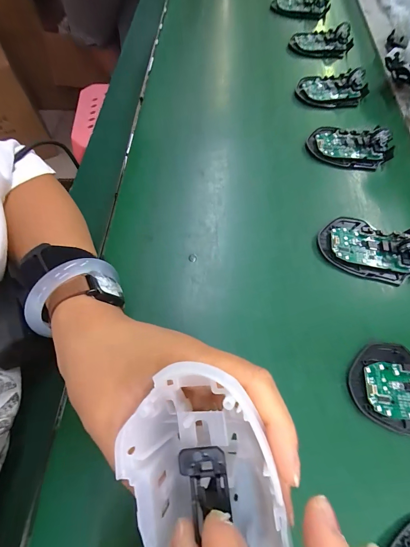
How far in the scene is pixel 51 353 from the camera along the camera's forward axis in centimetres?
21.7

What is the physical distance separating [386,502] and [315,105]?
0.47m

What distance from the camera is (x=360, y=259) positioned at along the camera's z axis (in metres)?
0.28

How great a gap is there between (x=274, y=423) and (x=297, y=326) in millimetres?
165

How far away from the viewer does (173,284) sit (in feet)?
0.89

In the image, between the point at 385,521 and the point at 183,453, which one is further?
the point at 385,521

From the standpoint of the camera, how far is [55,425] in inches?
8.56

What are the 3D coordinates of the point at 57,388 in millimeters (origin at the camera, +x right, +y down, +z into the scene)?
(-124, 97, 223)

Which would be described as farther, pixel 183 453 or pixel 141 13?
pixel 141 13

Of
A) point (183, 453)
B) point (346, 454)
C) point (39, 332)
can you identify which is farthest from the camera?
point (346, 454)

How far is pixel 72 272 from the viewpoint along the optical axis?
17.7 centimetres

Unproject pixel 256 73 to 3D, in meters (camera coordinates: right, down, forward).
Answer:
(0.126, -0.483, 0.640)

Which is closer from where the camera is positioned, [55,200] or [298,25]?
[55,200]

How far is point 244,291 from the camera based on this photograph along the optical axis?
269 millimetres

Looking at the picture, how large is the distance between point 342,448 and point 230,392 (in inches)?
7.07

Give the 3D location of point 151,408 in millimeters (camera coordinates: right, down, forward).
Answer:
(-24, 60, 118)

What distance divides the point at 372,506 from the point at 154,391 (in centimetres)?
21.4

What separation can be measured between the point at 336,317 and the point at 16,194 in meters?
0.32

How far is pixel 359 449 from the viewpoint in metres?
0.22

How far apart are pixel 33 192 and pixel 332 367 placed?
0.31m

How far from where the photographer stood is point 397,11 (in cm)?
43.2

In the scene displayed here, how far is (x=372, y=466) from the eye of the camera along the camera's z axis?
214 mm

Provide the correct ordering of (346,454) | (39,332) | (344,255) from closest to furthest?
(39,332) → (346,454) → (344,255)
